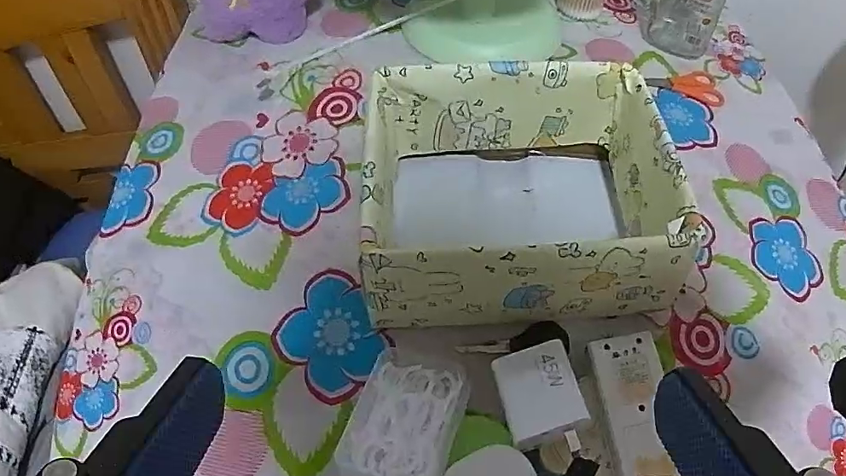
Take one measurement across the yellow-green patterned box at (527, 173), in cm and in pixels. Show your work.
Real size ≈ 17.5 cm
Opposite edges: (524, 62), (532, 319)
Apparent size = √((532 - 524)² + (319 - 62)²) = 257 px
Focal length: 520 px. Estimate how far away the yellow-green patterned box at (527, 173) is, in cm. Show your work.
Distance = focal length · real size / apparent size = 520 · 17.5 / 257 = 35.4 cm
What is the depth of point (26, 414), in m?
0.40
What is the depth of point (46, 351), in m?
0.45
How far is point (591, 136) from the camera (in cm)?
40.0
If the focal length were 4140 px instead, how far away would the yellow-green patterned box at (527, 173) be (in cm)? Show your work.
Distance = focal length · real size / apparent size = 4140 · 17.5 / 257 = 281.9 cm
